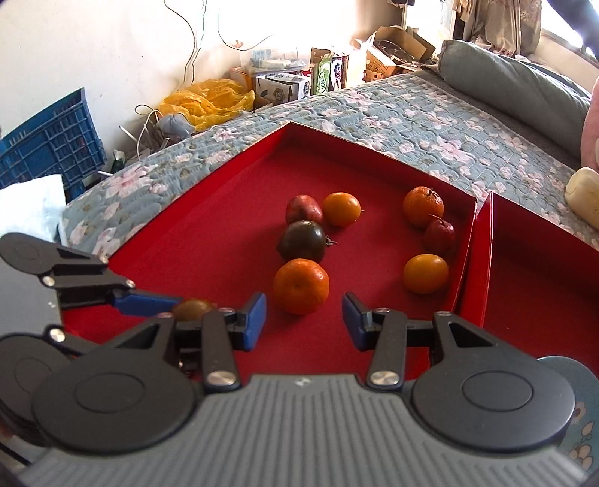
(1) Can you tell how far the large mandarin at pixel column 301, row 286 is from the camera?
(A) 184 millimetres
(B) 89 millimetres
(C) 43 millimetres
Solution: A
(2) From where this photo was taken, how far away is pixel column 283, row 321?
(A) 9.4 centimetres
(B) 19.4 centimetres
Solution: B
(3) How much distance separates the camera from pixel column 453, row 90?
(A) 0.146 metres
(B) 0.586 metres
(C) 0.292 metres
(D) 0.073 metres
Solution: B
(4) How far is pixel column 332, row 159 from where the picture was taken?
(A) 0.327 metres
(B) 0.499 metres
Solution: A
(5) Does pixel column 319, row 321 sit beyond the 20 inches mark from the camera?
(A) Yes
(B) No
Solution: B
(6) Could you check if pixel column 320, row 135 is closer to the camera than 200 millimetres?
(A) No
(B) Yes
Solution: A
